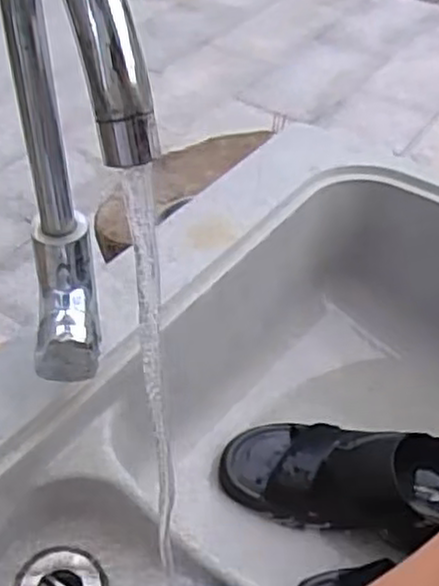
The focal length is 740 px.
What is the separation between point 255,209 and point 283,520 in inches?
11.12

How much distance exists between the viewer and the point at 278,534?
0.659 metres

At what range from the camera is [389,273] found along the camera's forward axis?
0.795m

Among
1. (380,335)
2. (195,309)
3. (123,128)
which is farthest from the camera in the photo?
(380,335)

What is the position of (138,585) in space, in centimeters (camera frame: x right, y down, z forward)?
(-5.7, 20.6, 52.0)

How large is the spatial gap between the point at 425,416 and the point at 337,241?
20.0 cm

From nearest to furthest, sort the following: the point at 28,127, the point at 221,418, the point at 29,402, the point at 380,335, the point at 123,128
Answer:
1. the point at 123,128
2. the point at 28,127
3. the point at 29,402
4. the point at 221,418
5. the point at 380,335

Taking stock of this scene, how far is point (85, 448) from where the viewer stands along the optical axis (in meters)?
0.537

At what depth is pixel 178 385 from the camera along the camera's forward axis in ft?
2.162

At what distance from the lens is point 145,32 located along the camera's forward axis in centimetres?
246.2

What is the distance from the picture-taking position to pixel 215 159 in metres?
1.107

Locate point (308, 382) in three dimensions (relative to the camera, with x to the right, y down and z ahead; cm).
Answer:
(9.2, 9.3, 78.3)

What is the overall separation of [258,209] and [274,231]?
0.027m

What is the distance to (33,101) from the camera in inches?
16.58

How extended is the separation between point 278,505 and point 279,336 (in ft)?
0.617

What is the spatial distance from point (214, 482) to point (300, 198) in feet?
0.919

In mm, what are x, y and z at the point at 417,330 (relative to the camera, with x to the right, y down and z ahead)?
(205, 39, 794)

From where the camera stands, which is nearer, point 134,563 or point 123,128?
point 123,128

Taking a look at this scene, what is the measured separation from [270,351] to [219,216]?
0.170 m

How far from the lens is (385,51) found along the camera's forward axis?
2480 mm

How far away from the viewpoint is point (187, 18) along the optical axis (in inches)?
102.77

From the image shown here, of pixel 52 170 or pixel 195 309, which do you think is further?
pixel 195 309

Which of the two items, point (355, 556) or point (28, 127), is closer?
point (28, 127)
